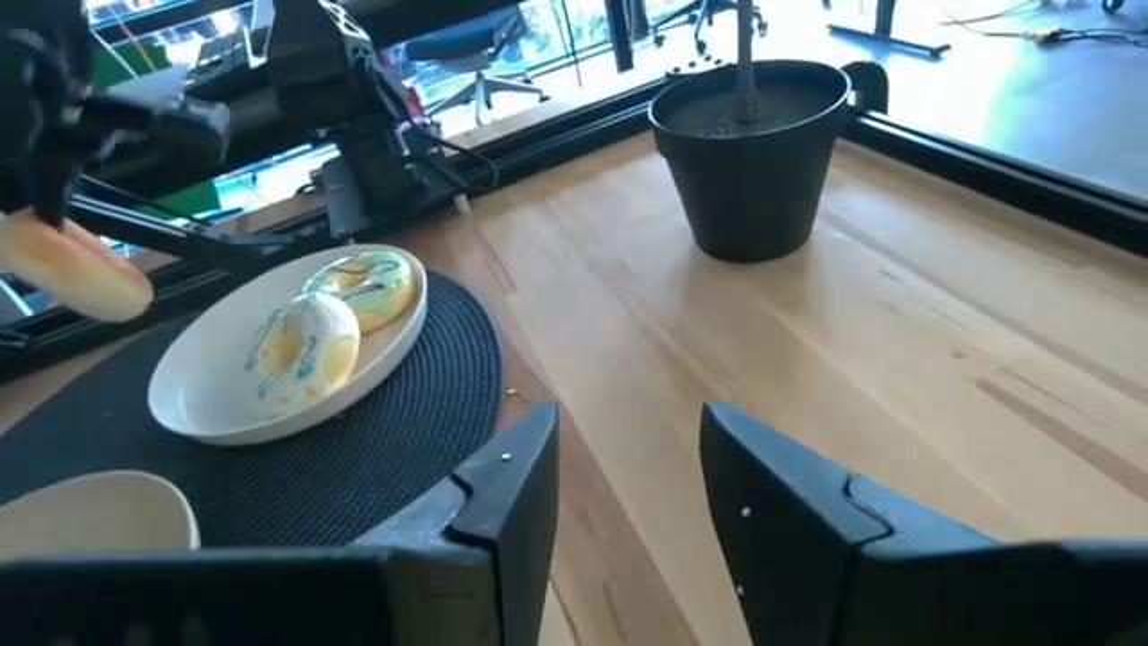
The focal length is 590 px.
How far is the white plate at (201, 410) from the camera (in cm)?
37.6
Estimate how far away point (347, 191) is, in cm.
56.6
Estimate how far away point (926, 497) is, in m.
0.24
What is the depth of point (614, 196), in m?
0.50
